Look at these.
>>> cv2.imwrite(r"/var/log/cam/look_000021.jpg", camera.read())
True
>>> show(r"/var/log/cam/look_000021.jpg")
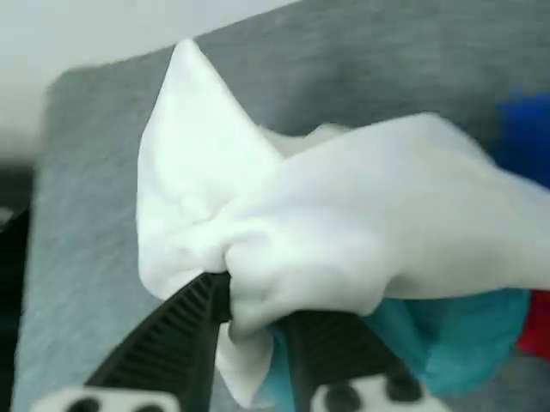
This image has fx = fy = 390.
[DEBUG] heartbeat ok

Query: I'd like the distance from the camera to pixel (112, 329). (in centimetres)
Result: 35.4 cm
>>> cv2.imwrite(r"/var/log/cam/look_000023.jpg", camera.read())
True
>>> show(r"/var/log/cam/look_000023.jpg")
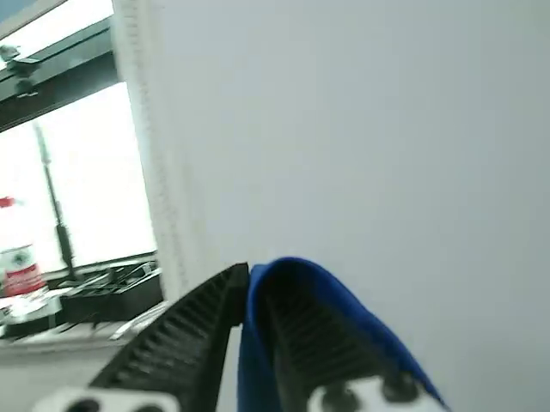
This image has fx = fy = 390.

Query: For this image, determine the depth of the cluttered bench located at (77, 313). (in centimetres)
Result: 93.0 cm
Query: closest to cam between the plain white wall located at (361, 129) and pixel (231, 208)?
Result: the plain white wall located at (361, 129)
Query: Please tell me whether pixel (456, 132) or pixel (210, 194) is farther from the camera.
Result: pixel (210, 194)
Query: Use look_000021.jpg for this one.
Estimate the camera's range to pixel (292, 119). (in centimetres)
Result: 33.6 cm
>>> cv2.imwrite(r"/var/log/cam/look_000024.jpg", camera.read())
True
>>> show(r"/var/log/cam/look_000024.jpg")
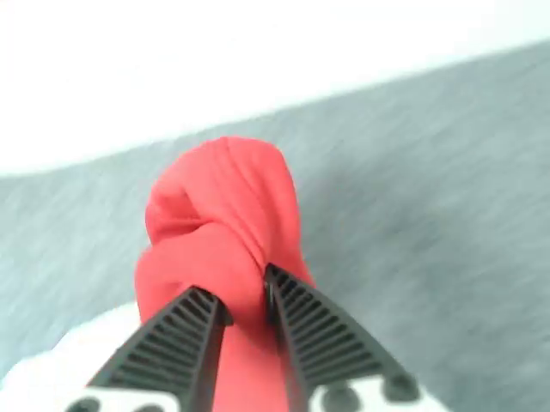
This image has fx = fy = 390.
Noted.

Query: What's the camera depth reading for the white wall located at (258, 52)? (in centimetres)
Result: 41.9 cm
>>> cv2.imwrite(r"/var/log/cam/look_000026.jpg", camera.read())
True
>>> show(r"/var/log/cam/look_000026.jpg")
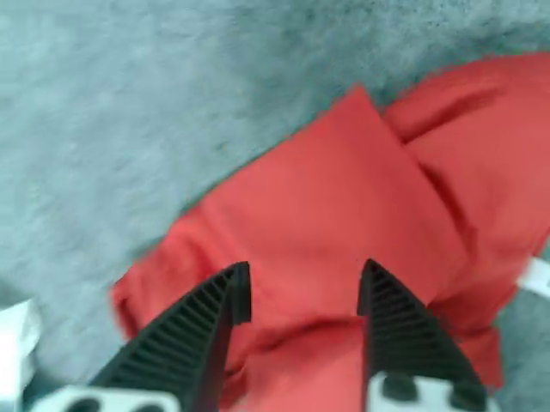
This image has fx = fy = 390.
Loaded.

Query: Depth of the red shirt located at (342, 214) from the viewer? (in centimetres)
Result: 21.0 cm
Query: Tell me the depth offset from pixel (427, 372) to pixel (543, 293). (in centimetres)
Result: 11.4 cm
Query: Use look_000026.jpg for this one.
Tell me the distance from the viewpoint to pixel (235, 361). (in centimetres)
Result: 23.0 cm
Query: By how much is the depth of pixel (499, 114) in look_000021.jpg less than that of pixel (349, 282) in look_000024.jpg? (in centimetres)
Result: 8.6 cm
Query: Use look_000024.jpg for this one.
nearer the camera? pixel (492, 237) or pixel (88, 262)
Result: pixel (492, 237)
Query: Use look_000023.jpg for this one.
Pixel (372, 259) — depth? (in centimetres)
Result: 55.6 cm
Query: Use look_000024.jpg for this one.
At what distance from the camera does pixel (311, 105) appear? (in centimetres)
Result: 46.6 cm
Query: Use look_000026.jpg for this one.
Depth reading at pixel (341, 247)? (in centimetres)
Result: 21.2 cm
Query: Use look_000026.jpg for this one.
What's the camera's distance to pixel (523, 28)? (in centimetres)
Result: 18.6 cm
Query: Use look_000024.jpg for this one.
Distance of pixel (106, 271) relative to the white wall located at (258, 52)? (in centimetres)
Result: 28.8 cm
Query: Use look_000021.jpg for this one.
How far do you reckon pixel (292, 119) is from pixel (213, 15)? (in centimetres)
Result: 14.3 cm
